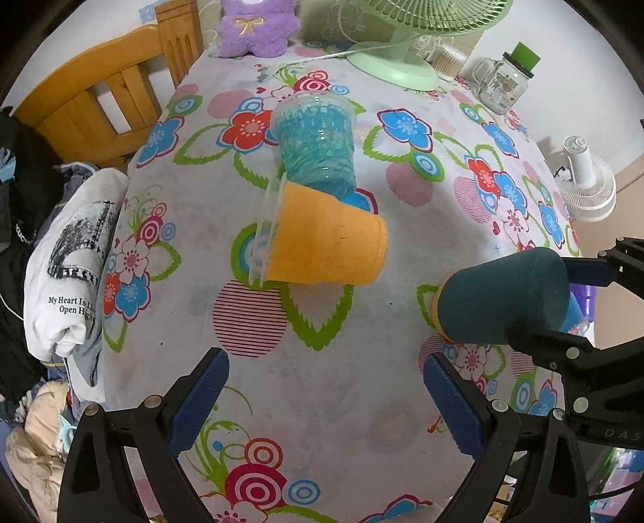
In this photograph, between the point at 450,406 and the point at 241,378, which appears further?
the point at 241,378

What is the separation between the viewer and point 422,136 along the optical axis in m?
0.258

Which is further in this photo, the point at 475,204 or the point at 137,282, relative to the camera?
the point at 475,204

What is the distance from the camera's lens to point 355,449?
0.535 feet

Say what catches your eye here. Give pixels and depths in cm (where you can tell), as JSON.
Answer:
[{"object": "orange cup", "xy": [325, 246], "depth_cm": 14.0}, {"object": "wooden chair", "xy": [86, 64]}, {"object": "glittery blue cup", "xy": [315, 145], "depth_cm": 16.1}, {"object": "floral cloth", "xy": [322, 382], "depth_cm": 17.5}, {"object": "purple plush", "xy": [257, 26]}]

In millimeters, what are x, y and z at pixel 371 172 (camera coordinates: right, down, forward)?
(47, -108, 229)

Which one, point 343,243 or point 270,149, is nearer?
point 343,243

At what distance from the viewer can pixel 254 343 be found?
0.175 m

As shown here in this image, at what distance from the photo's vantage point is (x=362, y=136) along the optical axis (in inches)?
9.52

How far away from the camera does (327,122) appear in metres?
0.160

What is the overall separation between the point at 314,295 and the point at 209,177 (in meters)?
0.152

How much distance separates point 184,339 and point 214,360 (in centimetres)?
9.3

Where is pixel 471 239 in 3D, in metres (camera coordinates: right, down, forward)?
(0.156, -0.043, 0.227)

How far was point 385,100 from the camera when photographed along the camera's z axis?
271 mm

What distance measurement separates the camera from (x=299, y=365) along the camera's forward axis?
17.6 centimetres

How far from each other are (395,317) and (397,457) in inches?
4.90

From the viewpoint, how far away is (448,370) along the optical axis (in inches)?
3.61

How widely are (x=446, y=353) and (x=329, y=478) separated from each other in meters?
0.147
